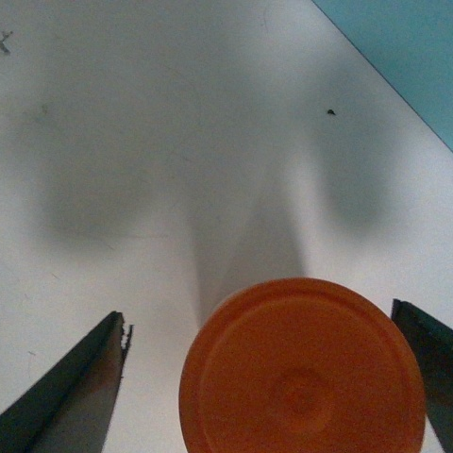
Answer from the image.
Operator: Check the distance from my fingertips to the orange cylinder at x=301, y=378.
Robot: 33 millimetres.
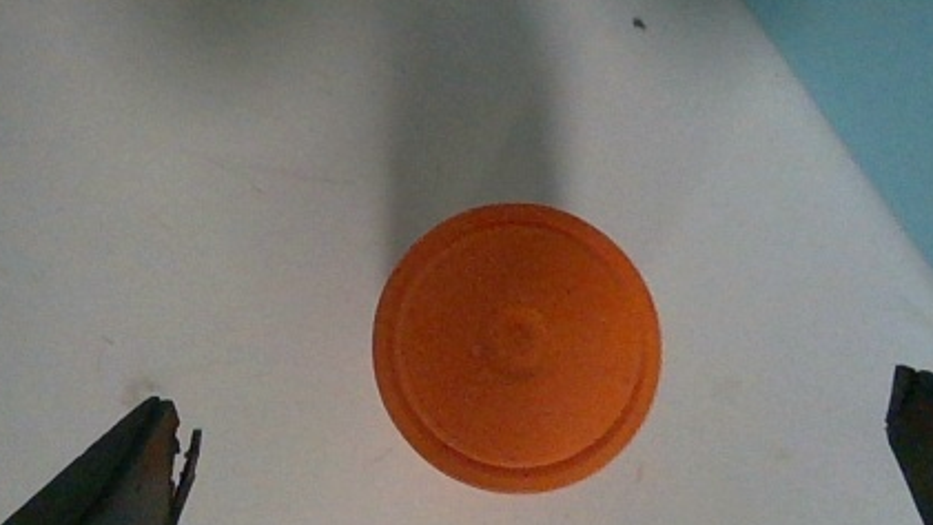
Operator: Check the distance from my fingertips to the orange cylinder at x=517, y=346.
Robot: 32 millimetres.
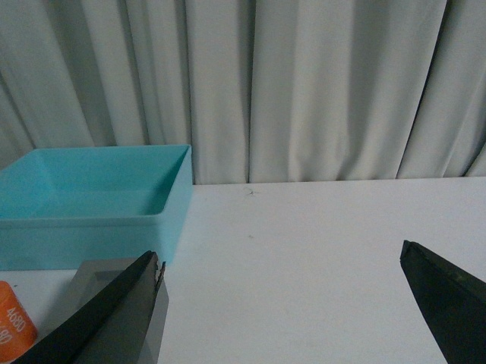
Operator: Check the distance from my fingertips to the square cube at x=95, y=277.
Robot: 316 millimetres.
